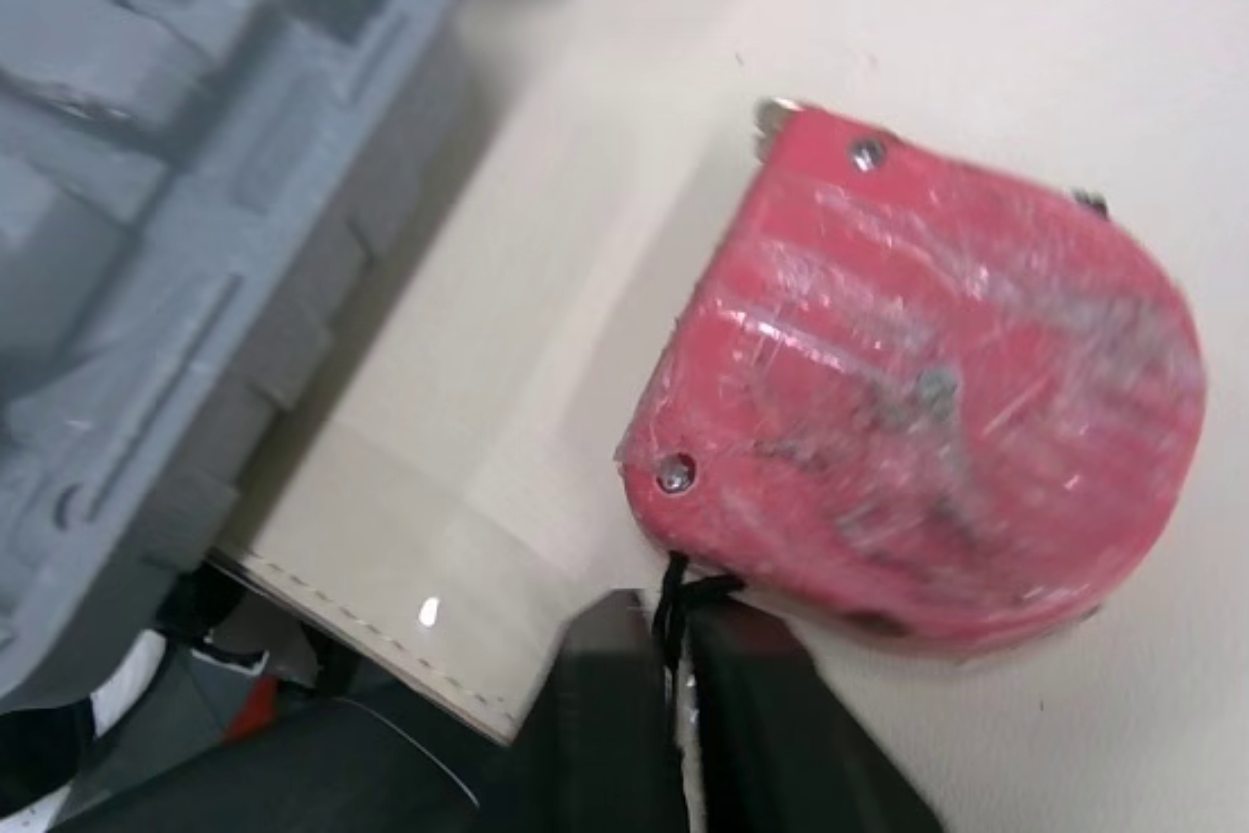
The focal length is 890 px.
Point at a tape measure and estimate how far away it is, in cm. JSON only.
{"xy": [933, 415], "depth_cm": 9.3}
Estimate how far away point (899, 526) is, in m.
0.09
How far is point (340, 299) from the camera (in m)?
0.12
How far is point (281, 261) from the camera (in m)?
0.11
